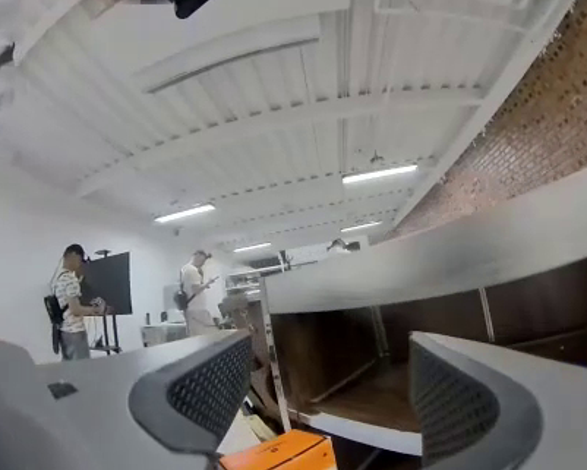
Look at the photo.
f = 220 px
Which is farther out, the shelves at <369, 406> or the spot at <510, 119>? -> The spot at <510, 119> is further.
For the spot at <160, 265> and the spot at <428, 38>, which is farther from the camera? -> That's the spot at <160, 265>.
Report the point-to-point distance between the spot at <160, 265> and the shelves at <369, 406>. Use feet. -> Close to 16.3 feet.
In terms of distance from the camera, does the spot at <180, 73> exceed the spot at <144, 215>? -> No.
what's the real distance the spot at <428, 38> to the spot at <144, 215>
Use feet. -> 17.3 feet
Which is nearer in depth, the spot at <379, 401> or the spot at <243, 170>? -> The spot at <379, 401> is nearer.
